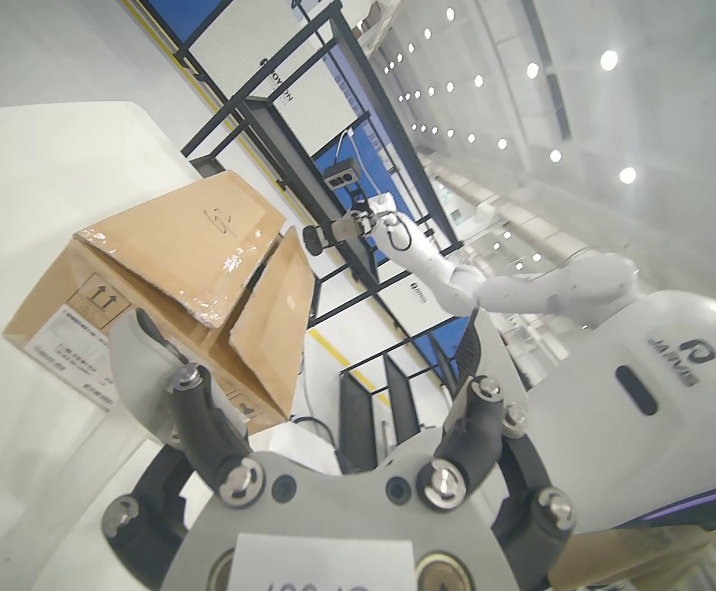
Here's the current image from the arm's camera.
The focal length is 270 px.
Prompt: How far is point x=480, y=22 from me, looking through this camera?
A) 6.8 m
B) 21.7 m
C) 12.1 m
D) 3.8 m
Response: D

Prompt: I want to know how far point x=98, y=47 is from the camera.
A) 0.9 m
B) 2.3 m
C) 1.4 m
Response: C

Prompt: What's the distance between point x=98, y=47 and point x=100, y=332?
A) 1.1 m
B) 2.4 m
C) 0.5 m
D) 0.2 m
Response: B

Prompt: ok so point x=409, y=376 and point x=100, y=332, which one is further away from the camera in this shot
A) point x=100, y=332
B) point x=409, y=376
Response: B

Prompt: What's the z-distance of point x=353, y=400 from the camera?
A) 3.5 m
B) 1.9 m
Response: B

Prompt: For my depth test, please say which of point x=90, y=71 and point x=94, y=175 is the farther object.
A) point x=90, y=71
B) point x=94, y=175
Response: A

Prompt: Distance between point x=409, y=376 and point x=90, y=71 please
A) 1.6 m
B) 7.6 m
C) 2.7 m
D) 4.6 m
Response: C

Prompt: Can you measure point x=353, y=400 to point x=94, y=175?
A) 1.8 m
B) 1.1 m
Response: A

